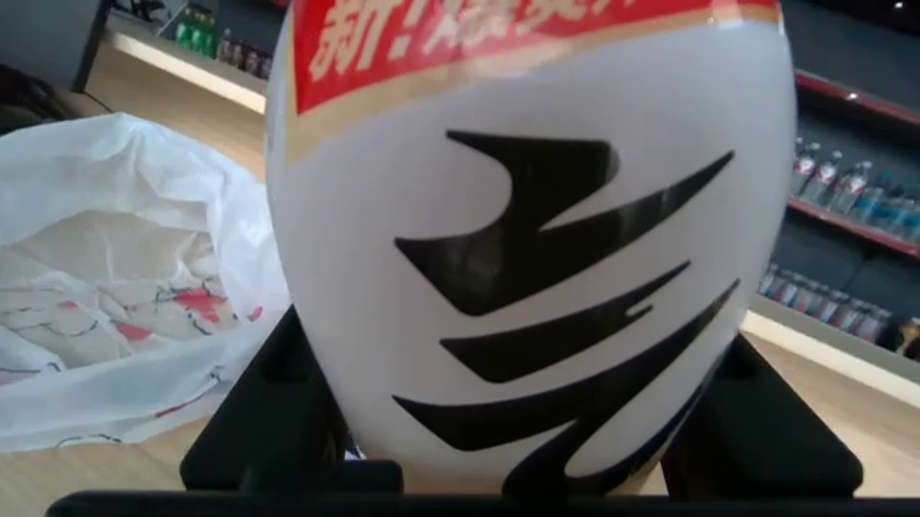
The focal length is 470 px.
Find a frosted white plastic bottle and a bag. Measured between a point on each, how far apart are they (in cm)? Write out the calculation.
Frosted white plastic bottle: at (532, 145), depth ~ 5.0 cm
Bag: at (145, 300), depth ~ 39.8 cm
Offset across the image ~ 27.9 cm
Depth offset = 39.8 - 5.0 = 34.8 cm
Total distance = sqrt(offset across the image**2 + depth offset**2) = sqrt(27.9**2 + 34.8**2) = 44.6 cm
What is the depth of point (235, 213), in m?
0.443
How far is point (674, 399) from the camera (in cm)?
7.0
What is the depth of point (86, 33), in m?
0.507
